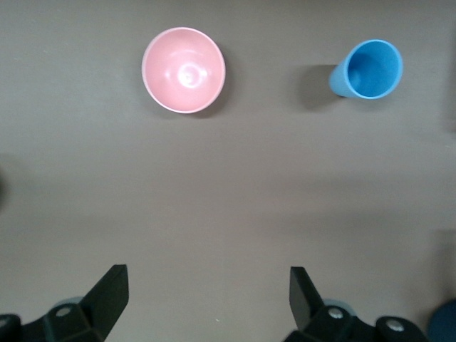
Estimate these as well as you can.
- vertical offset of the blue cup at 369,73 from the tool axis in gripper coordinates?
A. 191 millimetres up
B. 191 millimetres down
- A
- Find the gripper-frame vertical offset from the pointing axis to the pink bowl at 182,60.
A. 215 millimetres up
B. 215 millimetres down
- A
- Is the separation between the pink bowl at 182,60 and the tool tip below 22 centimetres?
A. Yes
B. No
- B
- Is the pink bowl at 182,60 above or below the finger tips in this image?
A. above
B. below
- A
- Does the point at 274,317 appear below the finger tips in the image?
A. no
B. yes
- B
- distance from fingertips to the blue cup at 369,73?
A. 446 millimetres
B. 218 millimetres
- A
